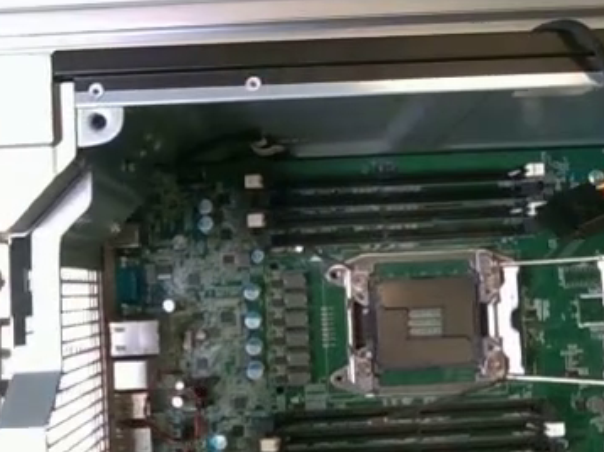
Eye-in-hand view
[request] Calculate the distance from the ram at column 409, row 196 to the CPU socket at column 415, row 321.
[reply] It's about 68 millimetres.
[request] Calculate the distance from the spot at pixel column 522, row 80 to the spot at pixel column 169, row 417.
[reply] It's about 245 millimetres.
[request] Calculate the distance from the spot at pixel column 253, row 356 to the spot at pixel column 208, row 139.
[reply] It's about 121 millimetres.
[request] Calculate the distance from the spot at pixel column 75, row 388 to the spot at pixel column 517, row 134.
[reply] It's about 241 millimetres.
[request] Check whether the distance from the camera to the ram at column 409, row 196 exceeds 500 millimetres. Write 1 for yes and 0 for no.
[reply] 0
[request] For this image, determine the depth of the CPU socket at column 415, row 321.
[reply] Roughly 357 millimetres.
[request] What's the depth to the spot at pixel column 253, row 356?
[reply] Somewhere near 355 millimetres.
